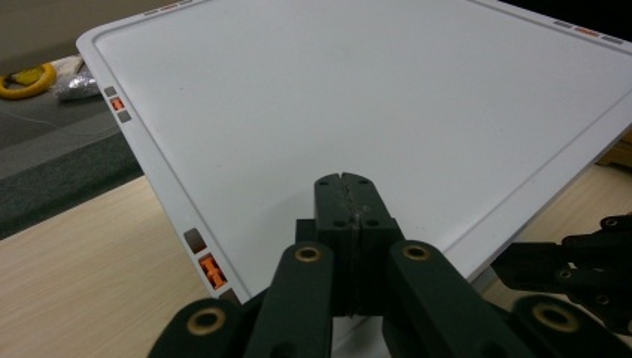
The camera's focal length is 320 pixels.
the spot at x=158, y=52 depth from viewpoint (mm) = 191
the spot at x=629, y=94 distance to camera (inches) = 5.8
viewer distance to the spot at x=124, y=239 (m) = 0.307
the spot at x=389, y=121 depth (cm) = 13.7
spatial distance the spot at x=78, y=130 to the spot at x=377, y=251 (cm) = 173.9
